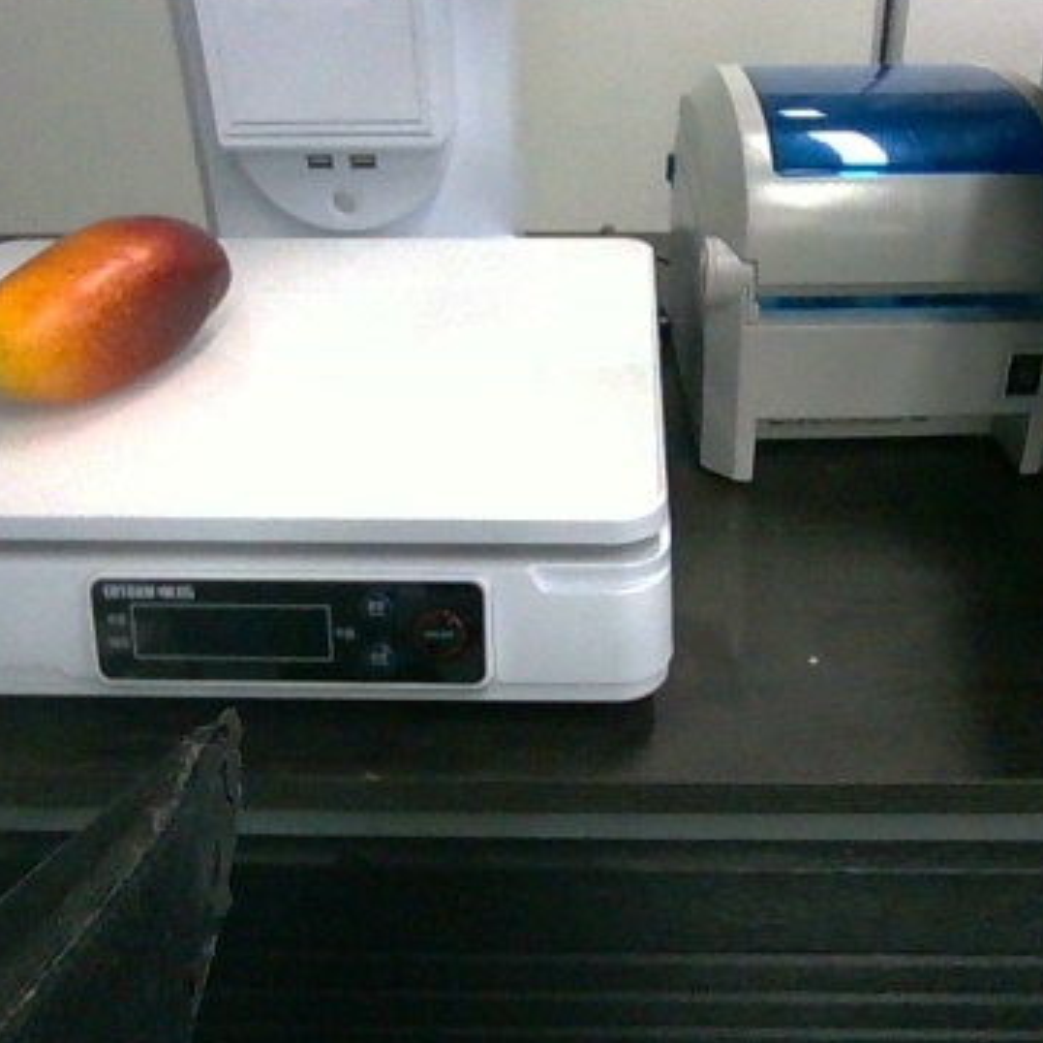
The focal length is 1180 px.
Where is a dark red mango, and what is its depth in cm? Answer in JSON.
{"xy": [85, 309], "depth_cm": 42.9}
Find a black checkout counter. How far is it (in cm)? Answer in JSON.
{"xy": [925, 643], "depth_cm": 46.5}
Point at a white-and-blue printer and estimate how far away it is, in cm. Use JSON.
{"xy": [881, 248], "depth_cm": 51.3}
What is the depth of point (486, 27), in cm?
64.0
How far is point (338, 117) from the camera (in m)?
0.629
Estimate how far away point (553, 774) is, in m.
0.401
